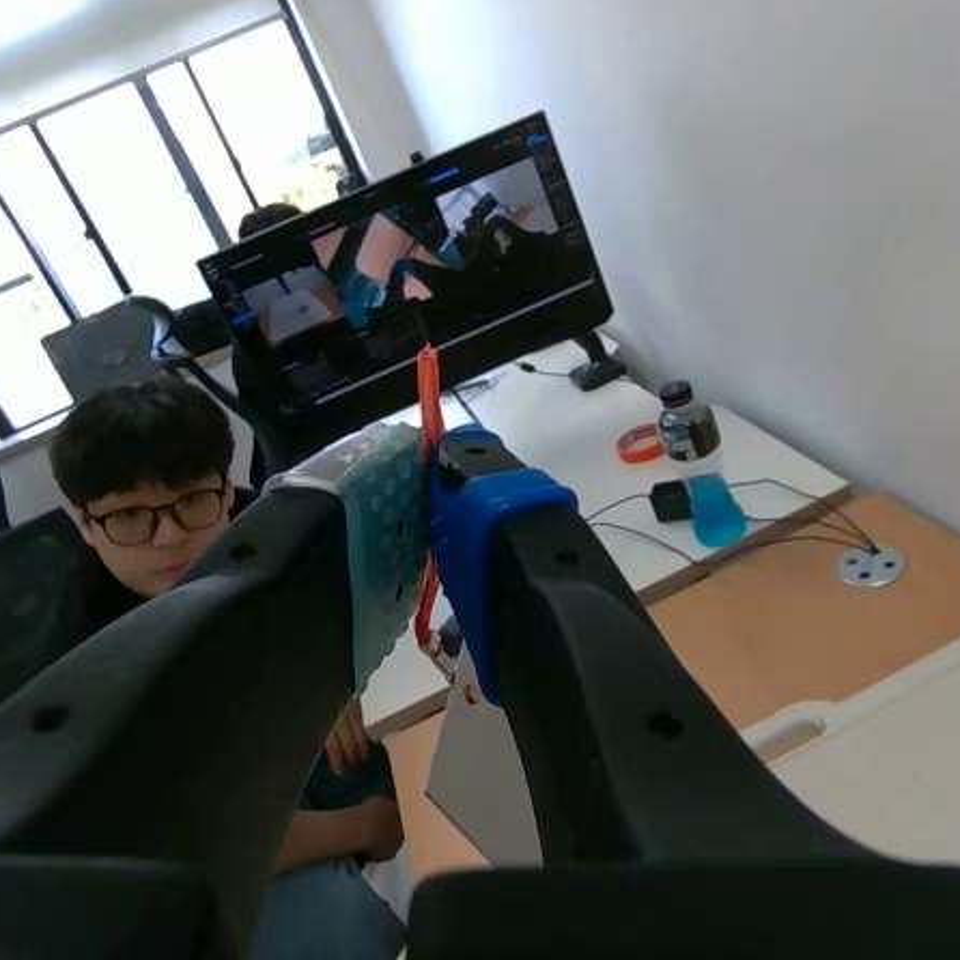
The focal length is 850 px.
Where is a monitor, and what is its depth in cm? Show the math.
Position in the image: (463, 255)
Endpoints: (246, 356), (577, 215)
Span in pixels = sqrt((577 - 246)**2 + (356 - 215)**2) = 360 px
Real span ~ 60.5 cm
Distance = focal length * real span / span in pixels = 850 * 60.5 / 360 = 142.8 cm
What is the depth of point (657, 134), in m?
1.250
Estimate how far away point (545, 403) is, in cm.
172.3
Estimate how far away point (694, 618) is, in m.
1.017
